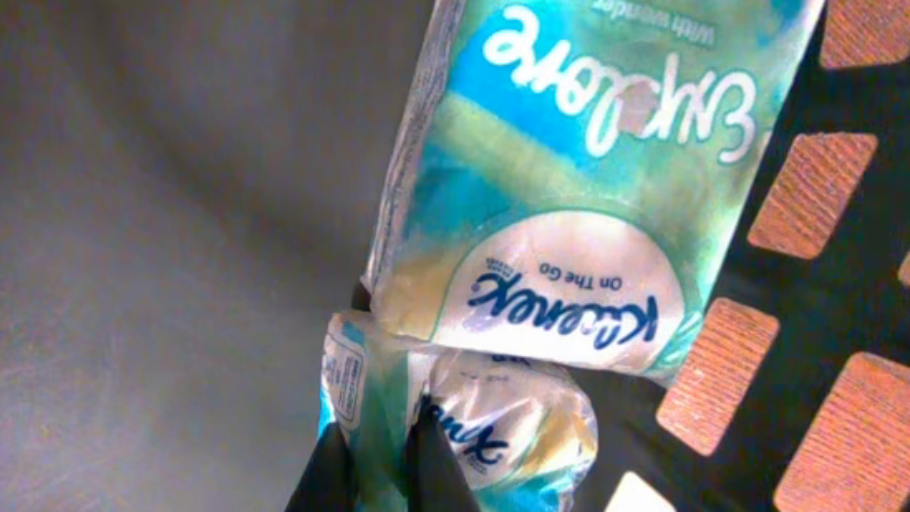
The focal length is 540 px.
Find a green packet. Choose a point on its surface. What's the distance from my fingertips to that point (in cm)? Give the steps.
Where the fingertips would meet: at (383, 450), depth ≈ 9.5 cm
Green packet: at (605, 73), depth ≈ 7.8 cm
Forward = object depth - fingertip depth = 7.8 - 9.5 = -1.7 cm
Right of the fingertips ≈ 3.3 cm
Down from the fingertips ≈ -6.1 cm
Total distance = √(forward² + right² + down²) = √((-1.7)² + 3.3² + (-6.1)²) = 7.1 cm
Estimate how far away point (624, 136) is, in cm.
8.2
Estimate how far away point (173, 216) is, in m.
0.118
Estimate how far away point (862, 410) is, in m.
0.177
